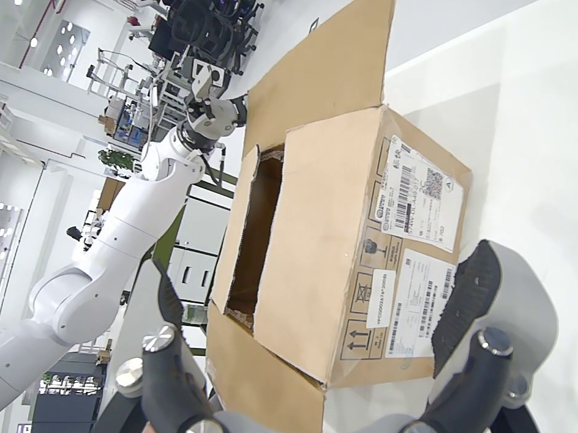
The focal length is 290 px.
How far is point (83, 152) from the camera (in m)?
5.372
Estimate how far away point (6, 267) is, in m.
4.753
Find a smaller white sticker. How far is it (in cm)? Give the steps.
Pixel: (381, 296)
Opposite edges: (378, 327), (384, 270)
Span in pixels = sqrt((384 - 378)^2 + (327 - 270)^2) = 57 px
True span ≈ 4.9 cm
Depth = focal length * true span / span in pixels = 290 * 4.9 / 57 = 24.9 cm
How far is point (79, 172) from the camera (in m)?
5.417
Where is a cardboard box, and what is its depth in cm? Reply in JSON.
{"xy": [338, 262], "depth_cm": 23.7}
